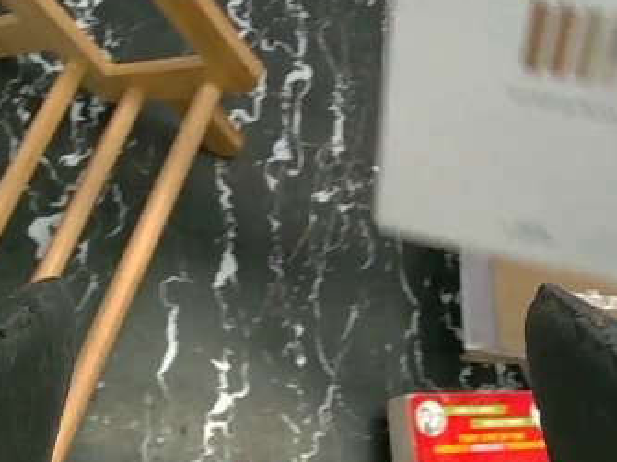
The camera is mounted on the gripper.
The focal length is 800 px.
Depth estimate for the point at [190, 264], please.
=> about 574 mm
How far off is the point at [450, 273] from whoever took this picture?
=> about 634 mm
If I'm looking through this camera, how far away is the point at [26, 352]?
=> about 124 mm
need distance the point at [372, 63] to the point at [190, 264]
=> about 246 mm
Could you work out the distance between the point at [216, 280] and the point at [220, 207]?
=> about 58 mm
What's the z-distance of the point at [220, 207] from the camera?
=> about 597 mm
